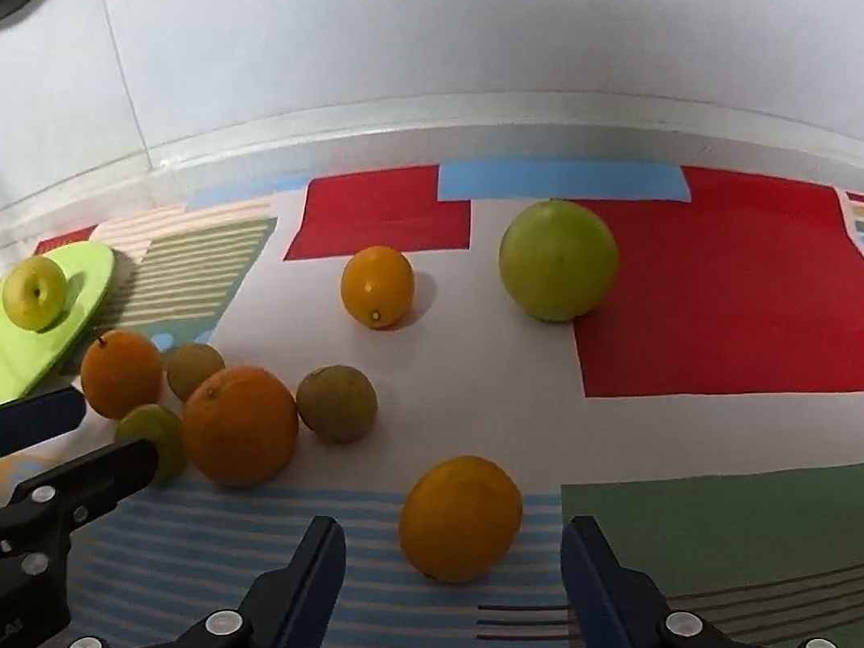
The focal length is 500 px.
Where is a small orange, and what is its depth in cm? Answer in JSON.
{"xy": [380, 274], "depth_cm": 20.1}
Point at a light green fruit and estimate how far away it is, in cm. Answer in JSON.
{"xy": [559, 260], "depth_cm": 18.2}
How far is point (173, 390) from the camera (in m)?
0.185
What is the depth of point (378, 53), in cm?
26.4
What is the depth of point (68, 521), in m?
0.101
